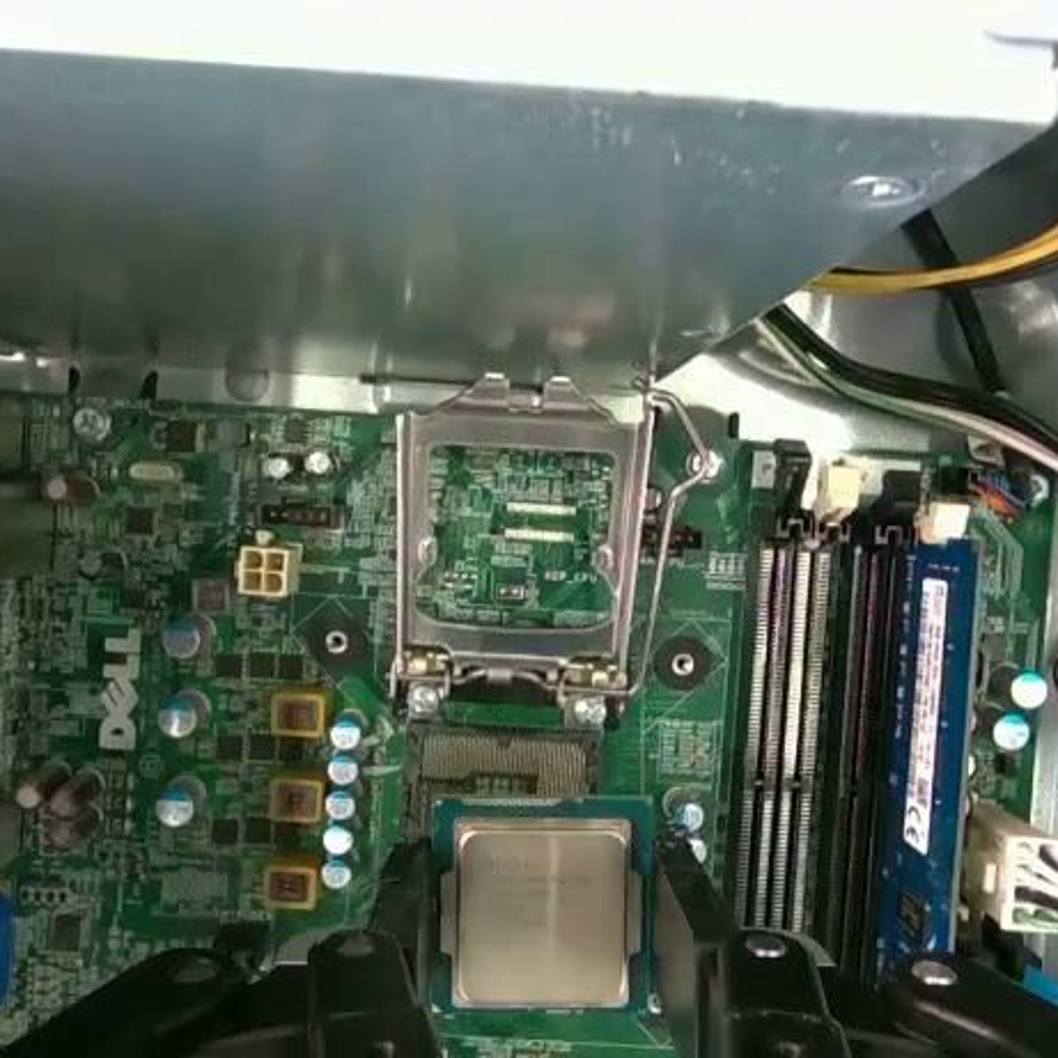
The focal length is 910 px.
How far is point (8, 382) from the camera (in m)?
0.202
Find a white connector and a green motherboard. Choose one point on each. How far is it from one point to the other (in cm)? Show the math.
White connector: pixel (1004, 845), depth ≈ 17.8 cm
Green motherboard: pixel (207, 623), depth ≈ 19.6 cm
Offset across the image ≈ 16.9 cm
Depth offset = 19.6 - 17.8 = 1.8 cm
Straight-line distance = sqrt(offset across the image^2 + depth offset^2) = sqrt(16.9^2 + 1.8^2) = 17.0 cm
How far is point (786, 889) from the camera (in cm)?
19.8
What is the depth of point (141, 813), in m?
0.197
